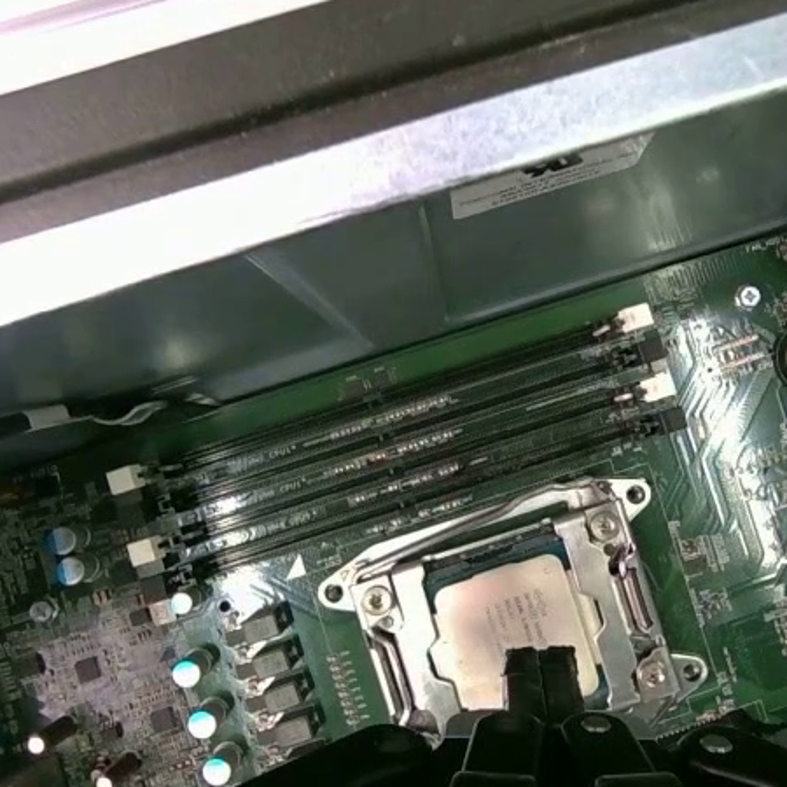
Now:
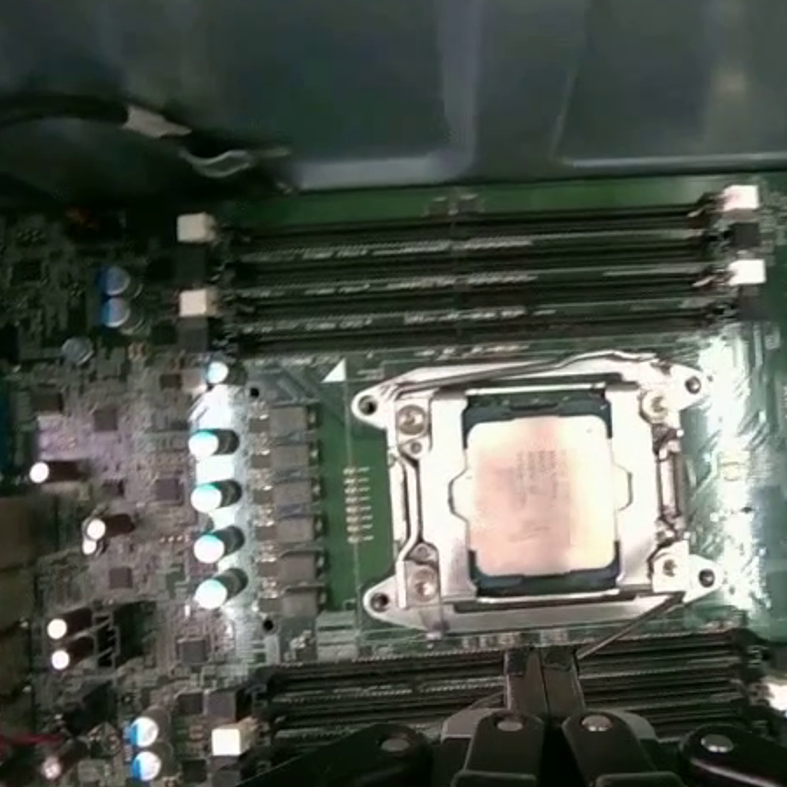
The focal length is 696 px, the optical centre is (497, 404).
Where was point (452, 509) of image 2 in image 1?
[436, 674]
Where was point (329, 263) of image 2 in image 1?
[263, 468]
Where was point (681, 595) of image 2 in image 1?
[671, 697]
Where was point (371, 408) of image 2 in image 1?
[337, 593]
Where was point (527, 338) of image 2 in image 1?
[468, 489]
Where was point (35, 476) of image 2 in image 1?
[33, 749]
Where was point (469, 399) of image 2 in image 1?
[426, 566]
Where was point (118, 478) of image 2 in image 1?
[114, 721]
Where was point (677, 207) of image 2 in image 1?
[580, 330]
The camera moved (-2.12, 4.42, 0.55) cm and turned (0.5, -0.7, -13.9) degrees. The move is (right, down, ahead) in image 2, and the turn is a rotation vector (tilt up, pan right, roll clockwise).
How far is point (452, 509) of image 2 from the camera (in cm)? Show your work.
Same point in image 1: (436, 674)
Lens distortion: small
Corrected for the turn = (436, 674) rotated by (-0.5, 0.7, 13.9) degrees = (380, 659)
Shift in y = 659 - 509 = 150 px
Pixels from centre = 659 - 404 = 255 px
Depth = (focal length × move down - pixels from centre × move ahead) / shift = (696 × 4.42 - 255 × 0.55) / 150 = (3076.32 - 140.25) / 150 = 2936.07 / 150 = 19.6 cm
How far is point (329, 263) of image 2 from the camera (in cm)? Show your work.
Same point in image 1: (263, 468)
Lens distortion: small
Corrected for the turn = (263, 468) rotated by (-0.5, 0.7, 13.9) degrees = (263, 417)
Shift in y = 417 - 263 = 154 px
Pixels from centre = 417 - 404 = 13 px
Depth = (focal length × move down - pixels from centre × move ahead) / shift = (696 × 4.42 - 13 × 0.55) / 154 = (3076.32 - 7.15) / 154 = 3069.17 / 154 = 19.9 cm
